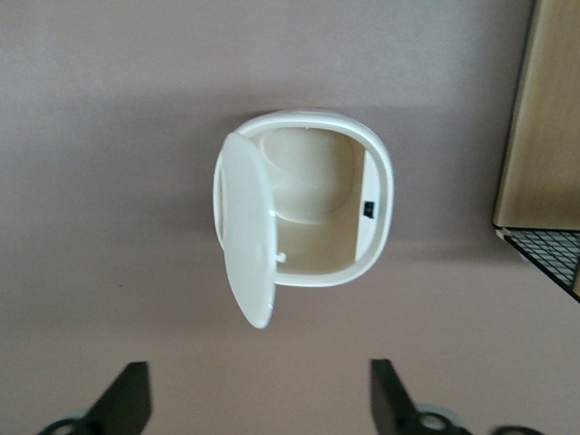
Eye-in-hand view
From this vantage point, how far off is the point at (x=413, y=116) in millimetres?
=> 395mm
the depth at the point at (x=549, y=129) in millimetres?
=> 373mm
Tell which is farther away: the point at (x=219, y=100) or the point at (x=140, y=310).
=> the point at (x=140, y=310)
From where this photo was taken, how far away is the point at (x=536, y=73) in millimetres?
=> 359mm
